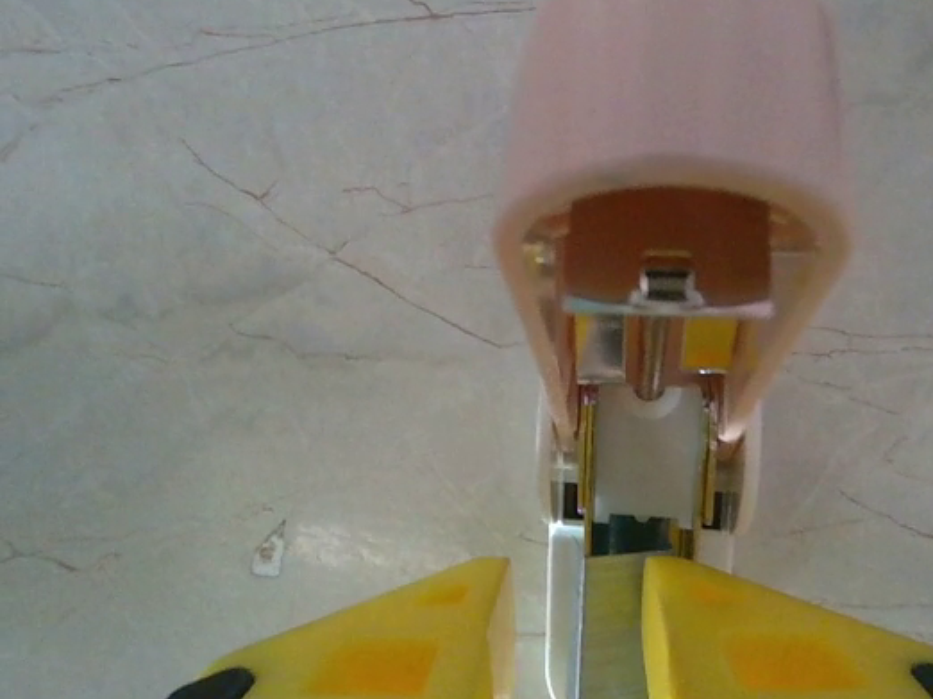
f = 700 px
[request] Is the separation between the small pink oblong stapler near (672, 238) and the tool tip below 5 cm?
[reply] no
